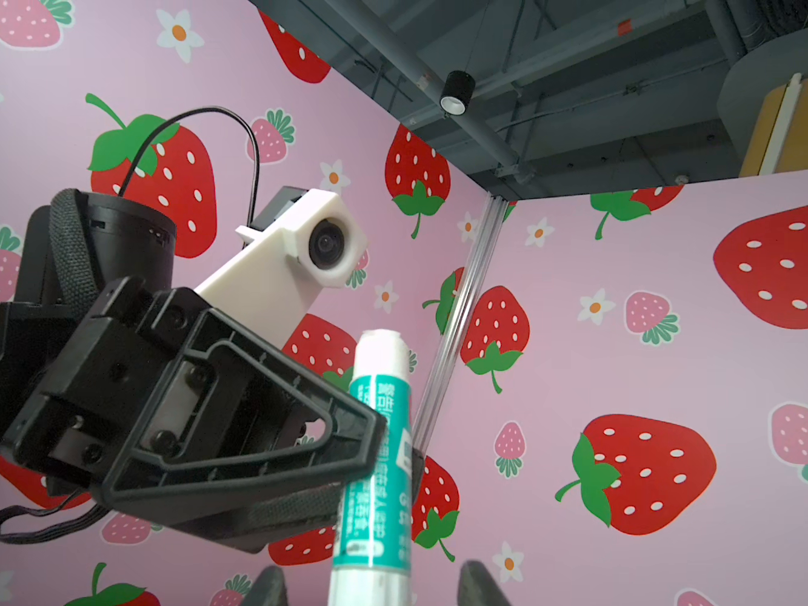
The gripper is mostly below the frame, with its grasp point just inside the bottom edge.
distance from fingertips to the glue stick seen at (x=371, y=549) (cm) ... 1
